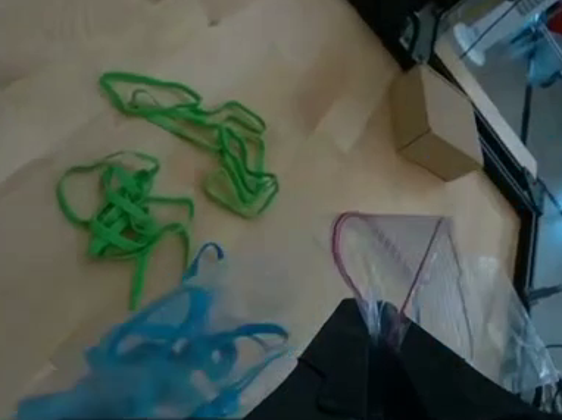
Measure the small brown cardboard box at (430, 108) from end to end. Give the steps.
Real span: about 13.8 cm
Opposite edges: (422, 67), (444, 179)
Span in pixels = sqrt((444 - 422)^2 + (179 - 67)^2) = 114 px
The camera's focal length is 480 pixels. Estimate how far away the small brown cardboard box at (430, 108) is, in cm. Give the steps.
Depth = focal length * real span / span in pixels = 480 * 13.8 / 114 = 58.1 cm
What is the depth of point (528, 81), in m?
3.543
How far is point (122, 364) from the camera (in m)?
0.282
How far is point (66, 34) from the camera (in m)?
0.331
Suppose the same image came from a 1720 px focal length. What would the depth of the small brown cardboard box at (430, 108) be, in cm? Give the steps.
Depth = focal length * real span / span in pixels = 1720 * 13.8 / 114 = 208.2 cm
